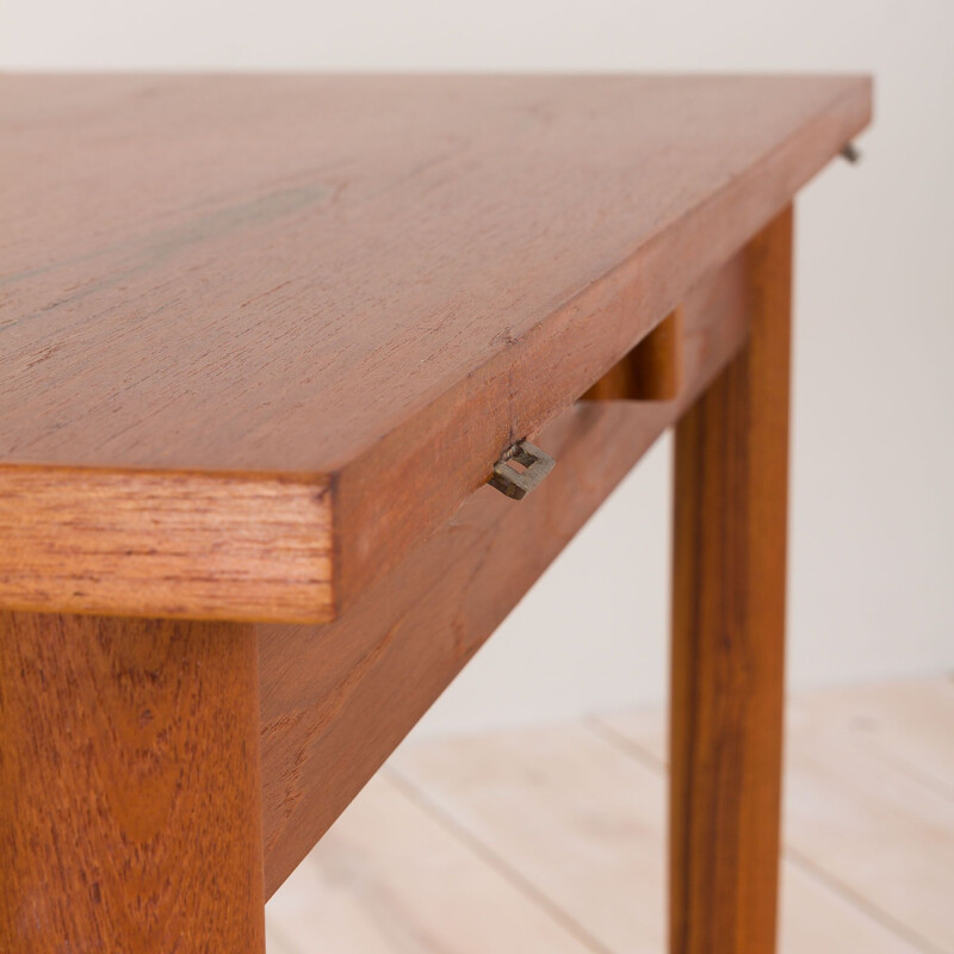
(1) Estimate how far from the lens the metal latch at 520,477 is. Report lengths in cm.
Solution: About 63.2 centimeters
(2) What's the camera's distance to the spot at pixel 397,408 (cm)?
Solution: About 56.3 centimeters
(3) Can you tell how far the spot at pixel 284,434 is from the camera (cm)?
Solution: About 54.3 centimeters
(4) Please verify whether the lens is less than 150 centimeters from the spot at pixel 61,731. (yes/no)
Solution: Yes
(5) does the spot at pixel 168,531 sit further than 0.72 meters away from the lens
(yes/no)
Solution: No
